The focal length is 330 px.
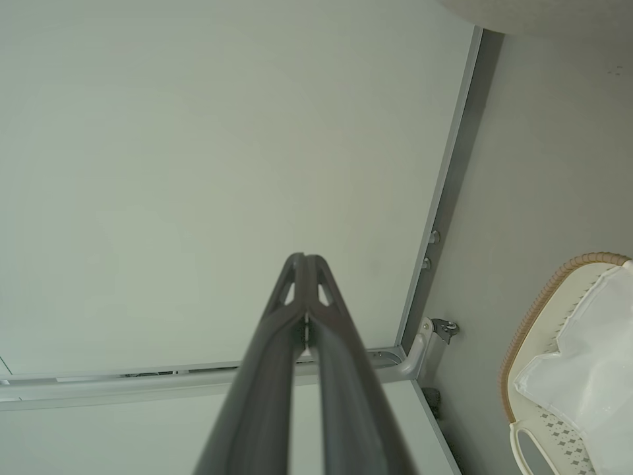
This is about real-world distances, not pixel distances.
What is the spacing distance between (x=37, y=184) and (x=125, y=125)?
9.51 inches

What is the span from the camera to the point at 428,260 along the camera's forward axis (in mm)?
962

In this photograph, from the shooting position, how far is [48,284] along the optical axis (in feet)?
2.471

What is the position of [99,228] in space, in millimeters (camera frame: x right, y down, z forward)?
(-496, -20, 704)

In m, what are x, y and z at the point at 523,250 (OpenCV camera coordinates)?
(0.388, 0.024, 0.626)

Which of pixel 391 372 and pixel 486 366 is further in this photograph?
pixel 391 372

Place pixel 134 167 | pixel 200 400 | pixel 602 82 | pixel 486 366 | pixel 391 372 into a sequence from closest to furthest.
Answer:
pixel 602 82 < pixel 134 167 < pixel 486 366 < pixel 200 400 < pixel 391 372

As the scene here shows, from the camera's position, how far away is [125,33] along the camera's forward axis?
53.2 cm

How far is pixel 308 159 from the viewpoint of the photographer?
697 mm

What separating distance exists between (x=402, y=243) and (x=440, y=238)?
0.445 feet

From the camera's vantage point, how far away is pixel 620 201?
454 mm

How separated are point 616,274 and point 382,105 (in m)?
0.467

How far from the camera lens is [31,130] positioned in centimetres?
58.1

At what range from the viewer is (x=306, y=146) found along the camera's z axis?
681mm

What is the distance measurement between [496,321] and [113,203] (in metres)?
0.863

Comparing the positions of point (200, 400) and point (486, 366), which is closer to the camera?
point (486, 366)

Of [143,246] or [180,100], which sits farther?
[143,246]

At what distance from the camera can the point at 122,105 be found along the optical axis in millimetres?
588

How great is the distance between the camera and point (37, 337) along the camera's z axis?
830 millimetres

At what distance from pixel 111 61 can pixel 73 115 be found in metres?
0.133

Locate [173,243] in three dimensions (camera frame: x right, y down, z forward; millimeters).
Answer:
(-340, 16, 751)

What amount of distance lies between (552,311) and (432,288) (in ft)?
1.793

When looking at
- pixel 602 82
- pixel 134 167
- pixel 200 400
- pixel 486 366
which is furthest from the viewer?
pixel 200 400
